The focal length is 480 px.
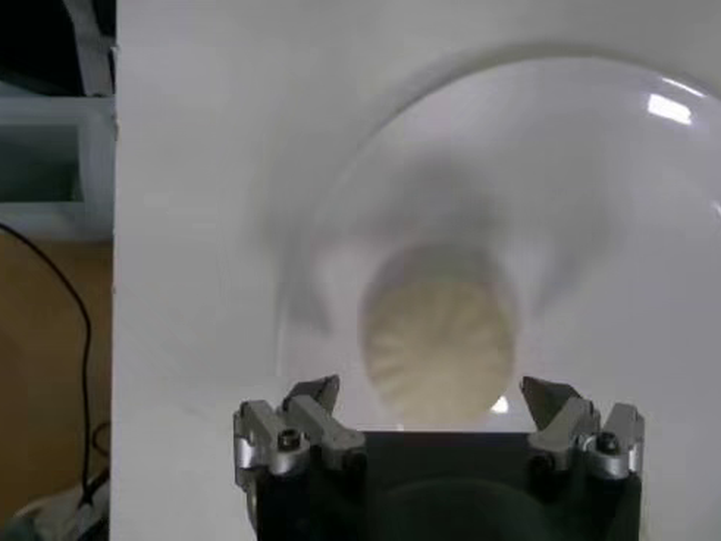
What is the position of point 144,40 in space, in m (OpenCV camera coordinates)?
(-0.126, -0.135, 0.296)

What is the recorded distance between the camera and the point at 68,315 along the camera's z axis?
37.96 inches

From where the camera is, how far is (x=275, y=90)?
28.9 centimetres

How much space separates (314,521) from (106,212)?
2.746 feet

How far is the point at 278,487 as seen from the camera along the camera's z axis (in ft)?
0.459

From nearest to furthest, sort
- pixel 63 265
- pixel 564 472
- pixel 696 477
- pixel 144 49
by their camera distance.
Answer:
pixel 564 472, pixel 696 477, pixel 144 49, pixel 63 265

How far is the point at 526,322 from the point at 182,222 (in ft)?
0.683

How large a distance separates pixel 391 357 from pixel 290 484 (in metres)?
0.137

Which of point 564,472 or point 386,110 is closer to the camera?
point 564,472

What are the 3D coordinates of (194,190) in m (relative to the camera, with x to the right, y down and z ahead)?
(-0.096, -0.047, 0.292)

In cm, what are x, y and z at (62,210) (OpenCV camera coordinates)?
(-48.7, -9.8, 84.0)

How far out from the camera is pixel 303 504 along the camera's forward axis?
5.26 inches

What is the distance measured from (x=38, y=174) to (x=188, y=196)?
68.9 cm

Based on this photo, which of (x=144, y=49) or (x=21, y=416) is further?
(x=21, y=416)

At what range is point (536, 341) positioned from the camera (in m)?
0.268

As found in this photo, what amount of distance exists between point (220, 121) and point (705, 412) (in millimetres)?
329

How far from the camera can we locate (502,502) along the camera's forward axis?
12.7 cm

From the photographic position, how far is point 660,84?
9.55 inches

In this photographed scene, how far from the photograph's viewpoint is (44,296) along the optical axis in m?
0.968

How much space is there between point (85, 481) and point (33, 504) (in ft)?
0.336

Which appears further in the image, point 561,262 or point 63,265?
point 63,265

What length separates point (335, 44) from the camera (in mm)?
286

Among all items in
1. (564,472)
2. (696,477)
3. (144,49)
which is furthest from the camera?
(144,49)
